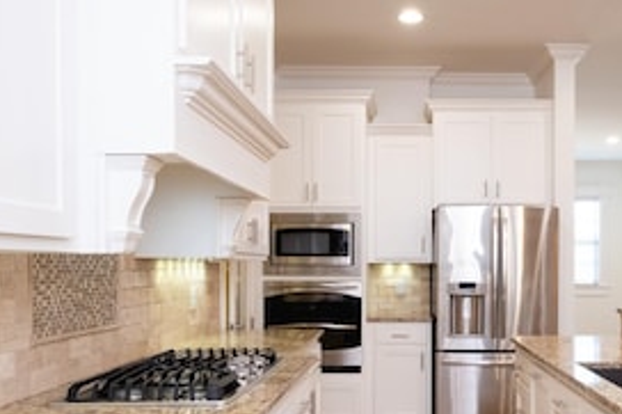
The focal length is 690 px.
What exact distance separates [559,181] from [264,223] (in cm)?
244

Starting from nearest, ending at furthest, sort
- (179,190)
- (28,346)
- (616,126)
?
(28,346) < (179,190) < (616,126)

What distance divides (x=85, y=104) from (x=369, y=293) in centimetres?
388

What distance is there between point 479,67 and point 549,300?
196cm

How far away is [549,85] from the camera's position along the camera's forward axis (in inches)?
203

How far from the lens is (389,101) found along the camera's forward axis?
5.65 m

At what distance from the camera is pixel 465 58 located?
528 cm

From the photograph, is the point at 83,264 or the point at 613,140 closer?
the point at 83,264

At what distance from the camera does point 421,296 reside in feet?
17.8

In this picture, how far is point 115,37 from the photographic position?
5.83 feet

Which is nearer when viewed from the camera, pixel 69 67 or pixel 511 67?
pixel 69 67

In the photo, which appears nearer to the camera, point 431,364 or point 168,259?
point 168,259

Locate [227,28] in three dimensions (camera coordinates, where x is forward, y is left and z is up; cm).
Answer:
(219, 23, 52)

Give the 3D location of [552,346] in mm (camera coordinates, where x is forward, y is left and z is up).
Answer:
(3097, -1141, -658)

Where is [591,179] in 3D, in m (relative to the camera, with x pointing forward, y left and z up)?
(9.35, -3.94, 0.39)

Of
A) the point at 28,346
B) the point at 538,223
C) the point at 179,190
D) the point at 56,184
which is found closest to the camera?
the point at 56,184

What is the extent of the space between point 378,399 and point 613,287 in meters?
5.60

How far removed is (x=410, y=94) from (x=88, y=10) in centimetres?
410

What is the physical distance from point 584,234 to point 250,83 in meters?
7.99

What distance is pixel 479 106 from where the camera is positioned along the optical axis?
515cm

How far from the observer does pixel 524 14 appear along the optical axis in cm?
437

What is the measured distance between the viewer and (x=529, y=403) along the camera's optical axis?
10.0 feet

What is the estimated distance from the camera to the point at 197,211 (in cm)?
274
